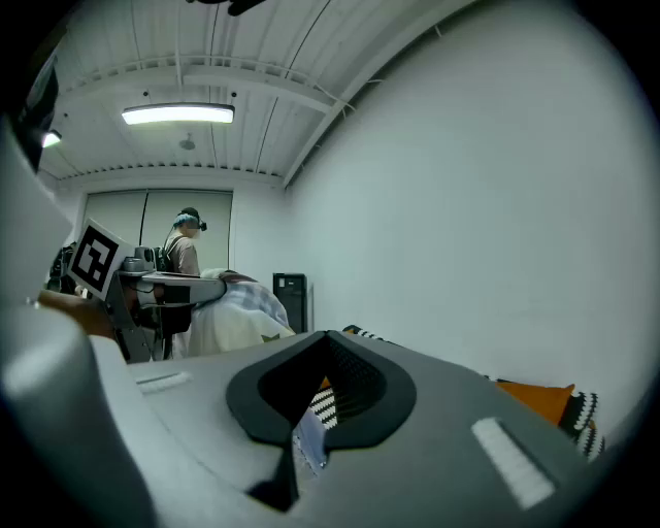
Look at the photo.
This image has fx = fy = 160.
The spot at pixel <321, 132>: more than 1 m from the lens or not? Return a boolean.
True
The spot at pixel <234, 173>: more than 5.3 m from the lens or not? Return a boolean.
False
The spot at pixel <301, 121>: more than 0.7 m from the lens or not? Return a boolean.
True
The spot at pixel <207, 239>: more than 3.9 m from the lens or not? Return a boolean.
False
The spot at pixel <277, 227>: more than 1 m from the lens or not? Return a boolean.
True
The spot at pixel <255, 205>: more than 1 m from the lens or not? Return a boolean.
True
